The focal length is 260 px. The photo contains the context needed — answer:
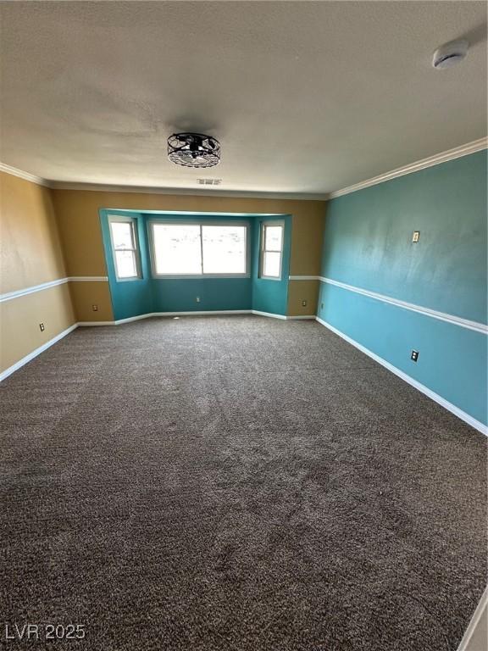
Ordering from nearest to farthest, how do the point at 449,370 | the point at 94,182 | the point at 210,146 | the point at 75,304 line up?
the point at 210,146 < the point at 449,370 < the point at 94,182 < the point at 75,304

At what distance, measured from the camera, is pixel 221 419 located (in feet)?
7.70

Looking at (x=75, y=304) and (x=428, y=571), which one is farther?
(x=75, y=304)

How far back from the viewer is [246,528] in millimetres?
1454

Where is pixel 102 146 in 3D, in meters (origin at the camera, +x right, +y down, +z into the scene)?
(-1.28, -1.61, 2.31)

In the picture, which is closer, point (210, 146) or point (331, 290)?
point (210, 146)

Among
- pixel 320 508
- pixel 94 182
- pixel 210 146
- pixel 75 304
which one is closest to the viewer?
pixel 320 508

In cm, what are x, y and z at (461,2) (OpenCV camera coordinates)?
(76, -113, 89)

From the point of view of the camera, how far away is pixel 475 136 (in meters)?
2.02

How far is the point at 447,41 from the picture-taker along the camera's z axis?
41.9 inches

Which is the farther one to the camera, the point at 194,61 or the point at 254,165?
the point at 254,165

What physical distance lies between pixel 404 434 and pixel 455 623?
4.05 ft

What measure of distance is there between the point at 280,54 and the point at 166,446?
96.7 inches

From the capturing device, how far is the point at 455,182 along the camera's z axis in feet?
7.70

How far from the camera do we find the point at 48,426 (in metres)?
2.20

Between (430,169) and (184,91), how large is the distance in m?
2.49

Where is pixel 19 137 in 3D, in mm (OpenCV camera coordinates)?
(-1859, -1557, 2129)

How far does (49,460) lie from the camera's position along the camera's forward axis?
1.87 metres

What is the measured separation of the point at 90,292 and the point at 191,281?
73.8 inches

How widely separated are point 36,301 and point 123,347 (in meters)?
1.29

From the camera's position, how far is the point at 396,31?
102 centimetres

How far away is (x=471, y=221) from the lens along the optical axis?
2232mm

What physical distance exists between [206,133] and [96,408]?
259 centimetres
